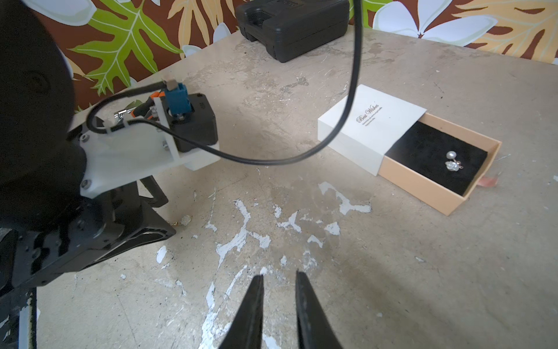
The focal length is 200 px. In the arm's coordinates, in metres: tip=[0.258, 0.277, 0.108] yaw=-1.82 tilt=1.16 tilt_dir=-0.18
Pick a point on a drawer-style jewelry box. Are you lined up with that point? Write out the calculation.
Drawer-style jewelry box: pixel (371, 127)
Spot straight below the gripper: (294, 313)
Gap right in the image ≈ 0.100 m
Gap up in the image ≈ 0.165 m
Image right, in the arm's axes = (cos(yaw), sin(yaw)) = (cos(-1.82), sin(-1.82)) = (-0.247, -0.969)
Image up, in the arm's axes = (-sin(yaw), cos(yaw)) = (0.969, -0.247)
Move = gap right × image right + gap up × image up = 0.100 × (-0.247, -0.969) + 0.165 × (0.969, -0.247) = (0.135, -0.138) m
Target = tip + move = (0.258, 0.277) + (0.135, -0.138) = (0.393, 0.139) m
Length of the move = √(0.135² + (-0.138)²) = 0.193 m
Lined up (within 0.02 m)? 0.193 ≥ 0.02, so no
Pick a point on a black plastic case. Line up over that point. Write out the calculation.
Black plastic case: pixel (289, 24)
Spot straight below the gripper: (294, 313)
Gap right in the image ≈ 0.015 m, after correcting for the viewing angle (in raw pixels, the point is left of the landing spot)
Gap up in the image ≈ 0.432 m
Image right, in the arm's axes = (cos(yaw), sin(yaw)) = (cos(-1.82), sin(-1.82)) = (-0.247, -0.969)
Image up, in the arm's axes = (-sin(yaw), cos(yaw)) = (0.969, -0.247)
Move = gap right × image right + gap up × image up = 0.015 × (-0.247, -0.969) + 0.432 × (0.969, -0.247) = (0.415, -0.121) m
Target = tip + move = (0.258, 0.277) + (0.415, -0.121) = (0.673, 0.156) m
Length of the move = √(0.415² + (-0.121)²) = 0.432 m
Already lined up (within 0.02 m)? 0.432 ≥ 0.02, so no
